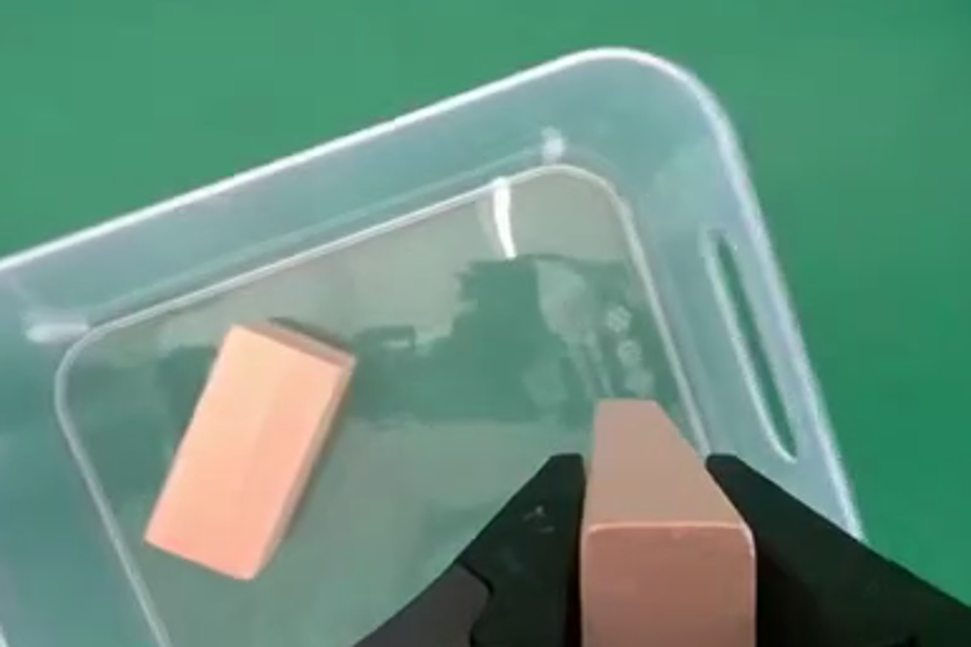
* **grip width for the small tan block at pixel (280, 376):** 1.3 inches
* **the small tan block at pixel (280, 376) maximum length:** 2.5 inches
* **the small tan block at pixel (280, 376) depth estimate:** 8.2 inches
